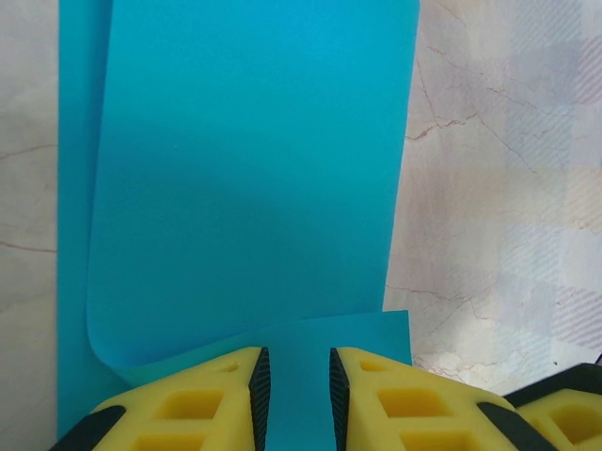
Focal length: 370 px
Prompt: is the teal-blue sheet at pixel (227, 218) left of the jaws
(Y/N)
Response: Y

Prompt: How far in the gripper's pointing direction does the teal-blue sheet at pixel (227, 218) lie beyond the fingertips in cm? Tell me briefly.
Response: Roughly 0.9 cm ahead of the tips.

Prompt: Given the wrist camera frame, should the end effector be moved up or down to point directly at the teal-blue sheet at pixel (227, 218)? Tell me briefly.
Response: I'd say up.

